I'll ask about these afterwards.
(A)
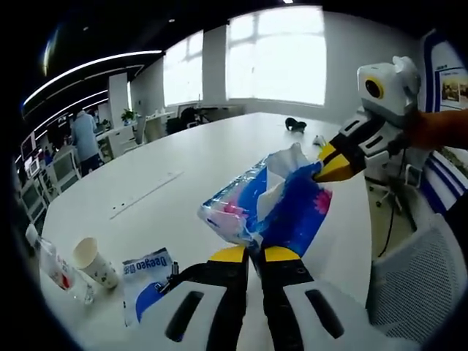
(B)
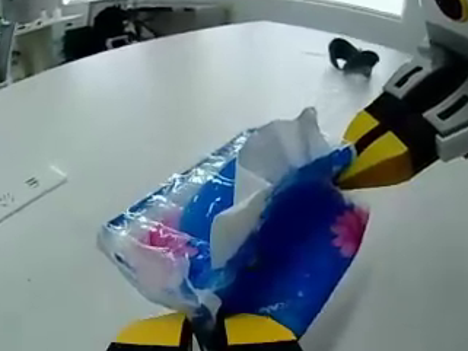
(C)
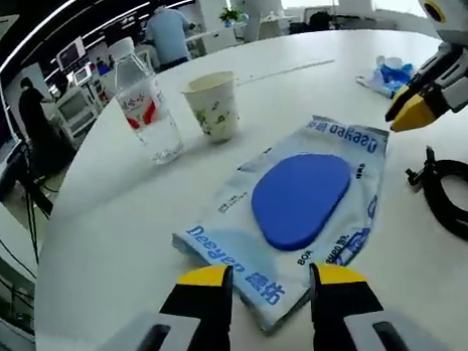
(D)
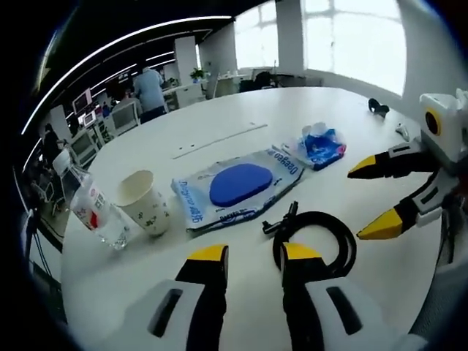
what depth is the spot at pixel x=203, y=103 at 81 cm
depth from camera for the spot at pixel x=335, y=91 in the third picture 33 cm
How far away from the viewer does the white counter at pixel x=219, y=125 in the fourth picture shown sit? 49 cm
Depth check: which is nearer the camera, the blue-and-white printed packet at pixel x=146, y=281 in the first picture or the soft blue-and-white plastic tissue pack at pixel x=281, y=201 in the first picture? the soft blue-and-white plastic tissue pack
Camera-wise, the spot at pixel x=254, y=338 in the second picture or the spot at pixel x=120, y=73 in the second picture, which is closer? the spot at pixel x=254, y=338 in the second picture
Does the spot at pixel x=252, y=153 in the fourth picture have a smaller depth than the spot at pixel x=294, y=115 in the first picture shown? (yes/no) yes
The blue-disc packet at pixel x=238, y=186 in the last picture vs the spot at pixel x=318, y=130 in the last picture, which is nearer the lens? the blue-disc packet at pixel x=238, y=186 in the last picture
